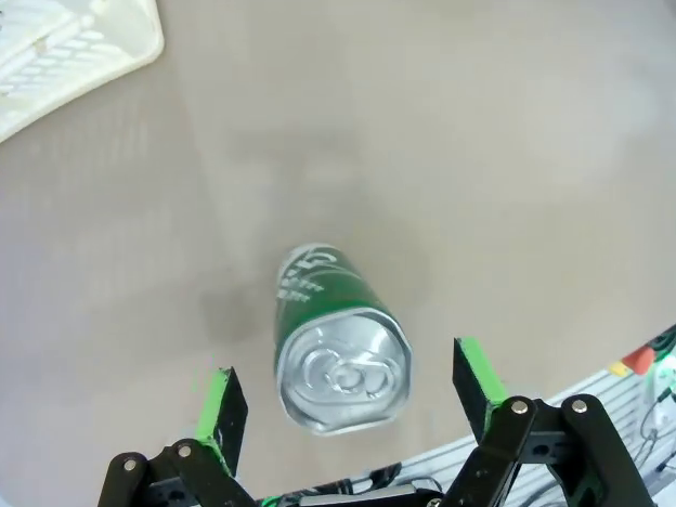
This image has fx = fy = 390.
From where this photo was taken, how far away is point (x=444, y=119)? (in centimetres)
I'd estimate 25.5 centimetres.
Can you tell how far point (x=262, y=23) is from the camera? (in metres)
Looks like 0.226 metres.
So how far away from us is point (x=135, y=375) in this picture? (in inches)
It's 10.2 inches away.
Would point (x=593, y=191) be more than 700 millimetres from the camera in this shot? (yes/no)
no
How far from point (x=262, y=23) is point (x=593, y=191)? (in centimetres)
My estimate is 29.0 centimetres.
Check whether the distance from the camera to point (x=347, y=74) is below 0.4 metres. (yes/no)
yes
